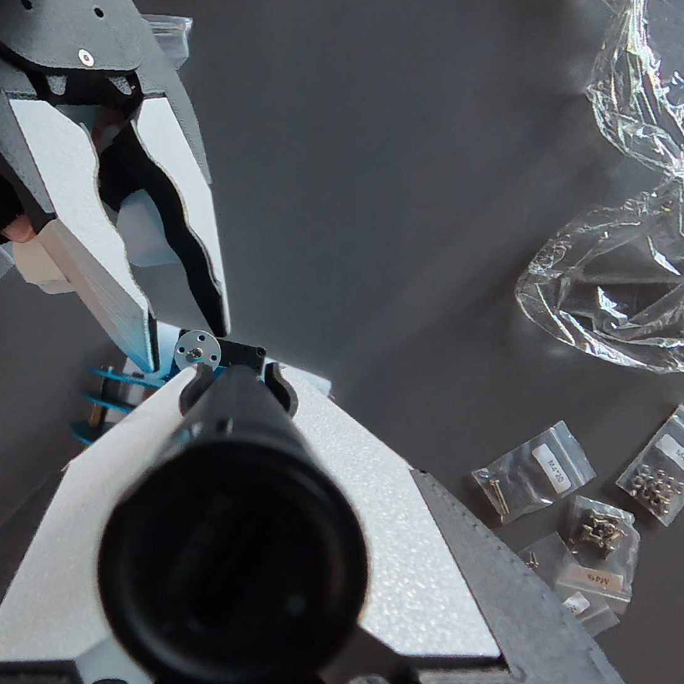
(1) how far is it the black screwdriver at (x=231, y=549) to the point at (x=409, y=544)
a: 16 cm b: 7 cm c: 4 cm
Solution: c
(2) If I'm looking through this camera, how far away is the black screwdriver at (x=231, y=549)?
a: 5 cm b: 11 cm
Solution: a
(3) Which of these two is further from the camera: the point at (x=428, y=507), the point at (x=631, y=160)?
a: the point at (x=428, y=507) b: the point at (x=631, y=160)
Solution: b
